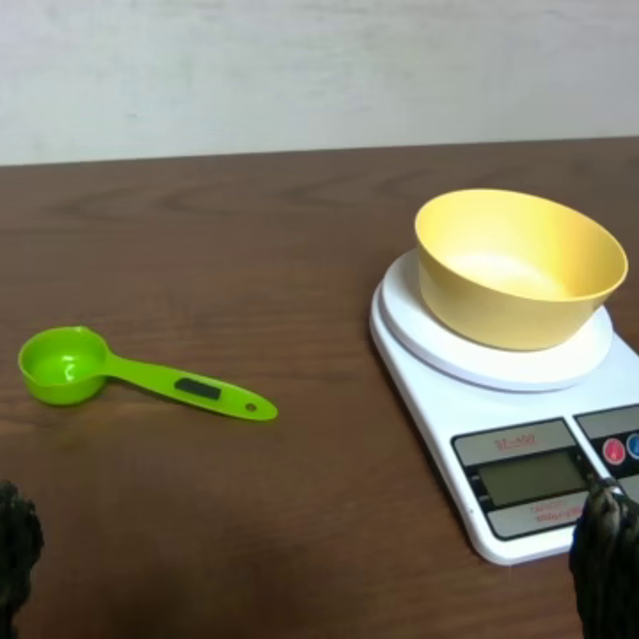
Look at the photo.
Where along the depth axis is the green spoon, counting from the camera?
32.6 centimeters.
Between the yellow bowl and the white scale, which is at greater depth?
The yellow bowl.
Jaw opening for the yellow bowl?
11.3 centimeters.
